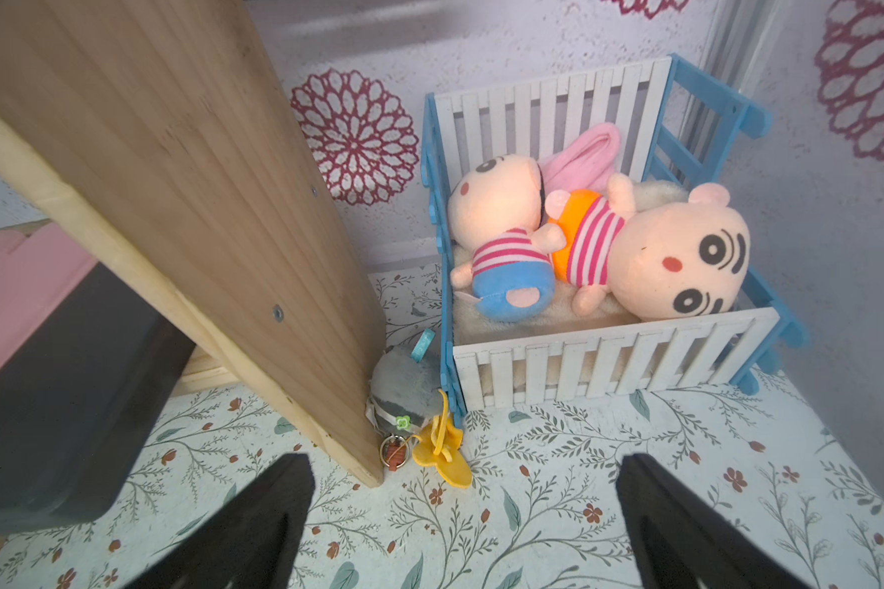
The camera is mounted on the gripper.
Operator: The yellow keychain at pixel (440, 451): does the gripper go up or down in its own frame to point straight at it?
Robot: Move the gripper down.
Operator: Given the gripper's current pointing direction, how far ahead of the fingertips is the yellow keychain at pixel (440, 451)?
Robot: It's 14.8cm.
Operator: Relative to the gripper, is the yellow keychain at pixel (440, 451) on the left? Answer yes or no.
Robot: yes
